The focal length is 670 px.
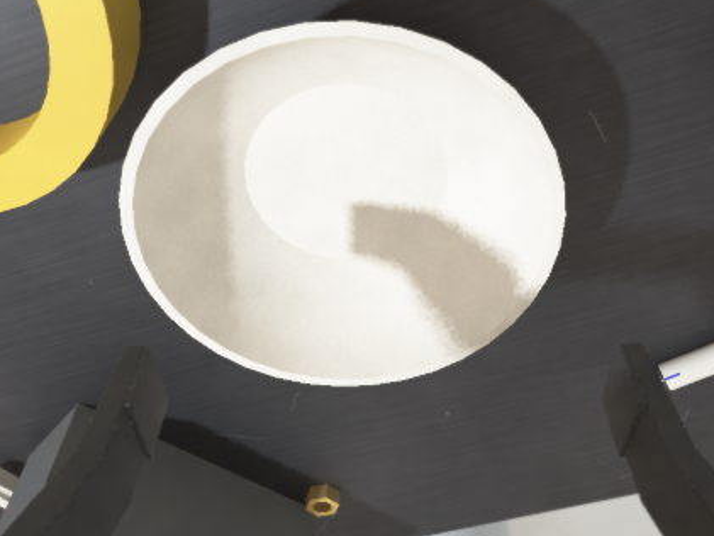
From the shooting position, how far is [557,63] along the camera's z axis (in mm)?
174

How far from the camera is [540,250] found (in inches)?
6.86

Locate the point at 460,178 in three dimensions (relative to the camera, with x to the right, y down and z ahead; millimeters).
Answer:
(30, -25, 189)

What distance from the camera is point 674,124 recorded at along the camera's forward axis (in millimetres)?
185

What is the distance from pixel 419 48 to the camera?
138 millimetres

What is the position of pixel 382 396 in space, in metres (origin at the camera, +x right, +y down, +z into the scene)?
(0.010, 0.049, 0.257)

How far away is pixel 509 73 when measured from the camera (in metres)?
0.18

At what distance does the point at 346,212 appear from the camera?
0.654 feet

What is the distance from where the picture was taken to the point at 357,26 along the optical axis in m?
0.14

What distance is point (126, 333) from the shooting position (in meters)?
0.24

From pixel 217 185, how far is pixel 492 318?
3.37 inches

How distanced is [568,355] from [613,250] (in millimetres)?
49
